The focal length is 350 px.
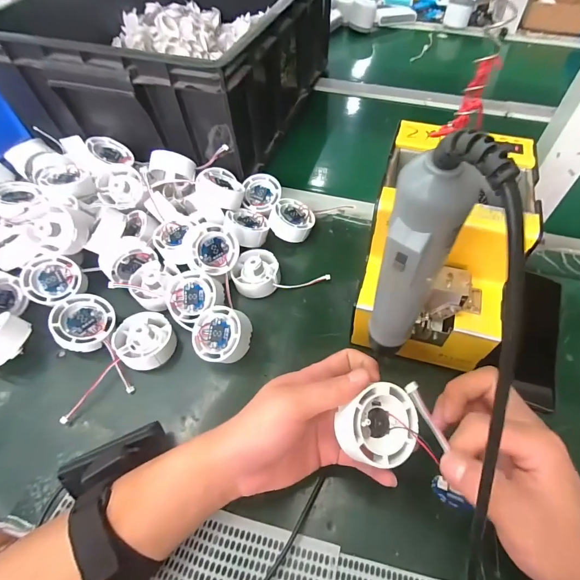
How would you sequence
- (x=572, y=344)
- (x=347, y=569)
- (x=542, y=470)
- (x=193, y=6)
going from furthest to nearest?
(x=193, y=6), (x=572, y=344), (x=347, y=569), (x=542, y=470)

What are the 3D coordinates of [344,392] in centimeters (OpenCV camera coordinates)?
(3.8, 6.8, 22.7)

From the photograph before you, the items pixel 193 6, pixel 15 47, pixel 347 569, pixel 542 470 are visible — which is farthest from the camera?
pixel 193 6

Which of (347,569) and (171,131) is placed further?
(171,131)

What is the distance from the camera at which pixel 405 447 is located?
230mm

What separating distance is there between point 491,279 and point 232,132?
0.340 meters

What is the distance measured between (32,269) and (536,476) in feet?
1.579

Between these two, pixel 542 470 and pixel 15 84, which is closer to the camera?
pixel 542 470

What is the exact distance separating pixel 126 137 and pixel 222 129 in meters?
0.194

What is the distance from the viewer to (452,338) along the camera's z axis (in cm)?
30.1

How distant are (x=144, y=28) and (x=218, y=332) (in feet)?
1.886

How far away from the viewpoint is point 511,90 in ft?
2.748

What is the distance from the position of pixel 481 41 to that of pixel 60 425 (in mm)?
1097

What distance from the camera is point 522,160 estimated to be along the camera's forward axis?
0.288 m

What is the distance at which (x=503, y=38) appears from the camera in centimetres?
78.2

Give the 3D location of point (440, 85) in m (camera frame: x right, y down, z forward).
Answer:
(0.417, -0.560, 0.919)

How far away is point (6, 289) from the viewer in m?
0.402

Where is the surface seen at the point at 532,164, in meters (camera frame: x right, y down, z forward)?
(0.211, -0.109, 0.281)

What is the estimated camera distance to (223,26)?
2.376 feet

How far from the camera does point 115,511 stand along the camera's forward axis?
9.15 inches

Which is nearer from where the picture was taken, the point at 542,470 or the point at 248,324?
the point at 542,470

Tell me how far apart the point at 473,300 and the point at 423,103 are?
521 millimetres

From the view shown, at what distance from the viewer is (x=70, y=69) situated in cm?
43.5
